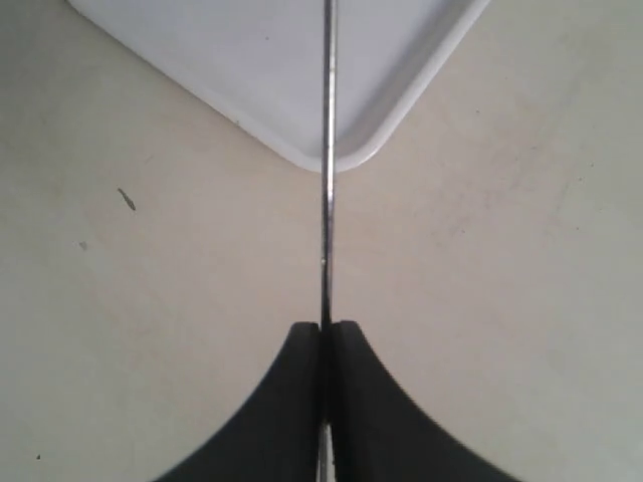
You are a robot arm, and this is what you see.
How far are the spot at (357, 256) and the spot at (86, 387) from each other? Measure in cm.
about 14.9 cm
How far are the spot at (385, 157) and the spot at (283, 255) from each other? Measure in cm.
about 6.8 cm
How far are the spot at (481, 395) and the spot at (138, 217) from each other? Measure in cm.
about 18.4 cm
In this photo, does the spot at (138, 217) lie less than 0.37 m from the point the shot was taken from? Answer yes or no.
yes
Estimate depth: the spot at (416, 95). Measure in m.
about 0.231 m
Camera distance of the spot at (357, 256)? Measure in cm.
about 23.5 cm
